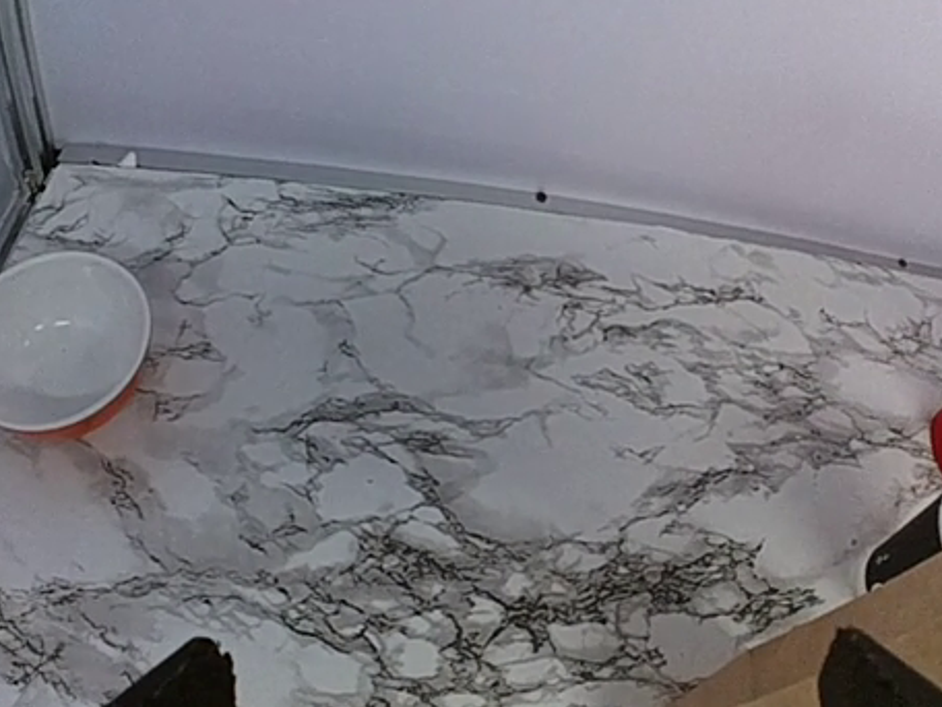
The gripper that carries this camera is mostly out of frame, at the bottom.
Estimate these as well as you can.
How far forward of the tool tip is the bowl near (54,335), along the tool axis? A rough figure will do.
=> 25 cm.
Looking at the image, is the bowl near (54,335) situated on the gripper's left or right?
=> Left.
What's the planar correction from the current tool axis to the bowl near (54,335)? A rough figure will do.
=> 27 cm to the left and 7 cm down.
